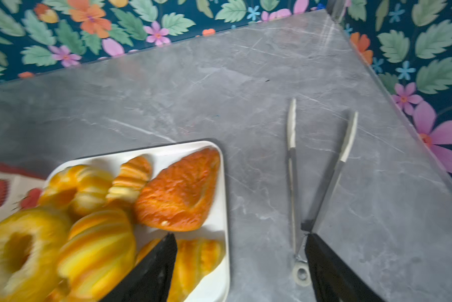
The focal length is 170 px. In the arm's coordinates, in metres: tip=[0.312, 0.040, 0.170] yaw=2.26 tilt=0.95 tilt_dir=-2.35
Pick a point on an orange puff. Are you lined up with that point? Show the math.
Orange puff: at (180, 190)
Spot straight below the gripper: (253, 239)
Gap right in the picture ≈ -0.091 m
Gap up in the picture ≈ 0.054 m
Picture right, in the arm's axes = (cos(yaw), sin(yaw)) = (cos(2.26), sin(2.26)) = (-0.636, 0.772)
Picture up, in the arm's axes = (-sin(yaw), cos(yaw)) = (-0.772, -0.636)
Move = gap right × picture right + gap up × picture up = -0.091 × (-0.636, 0.772) + 0.054 × (-0.772, -0.636) = (0.016, -0.105) m
Goal = tip + move = (0.312, 0.040) + (0.016, -0.105) = (0.328, -0.065) m
Length of the move = √(0.016² + (-0.105)²) = 0.106 m
Lined up (within 0.02 m)? 0.106 ≥ 0.02, so no
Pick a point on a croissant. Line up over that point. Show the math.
Croissant: at (196, 261)
Spot straight below the gripper: (253, 239)
Gap right in the picture ≈ -0.068 m
Gap up in the picture ≈ -0.022 m
Picture right, in the arm's axes = (cos(yaw), sin(yaw)) = (cos(2.26), sin(2.26)) = (-0.636, 0.772)
Picture up, in the arm's axes = (-sin(yaw), cos(yaw)) = (-0.772, -0.636)
Move = gap right × picture right + gap up × picture up = -0.068 × (-0.636, 0.772) + (-0.022) × (-0.772, -0.636) = (0.060, -0.039) m
Goal = tip + move = (0.312, 0.040) + (0.060, -0.039) = (0.372, 0.001) m
Length of the move = √(0.060² + (-0.039)²) = 0.072 m
Already lined up (within 0.02 m)? 0.072 ≥ 0.02, so no
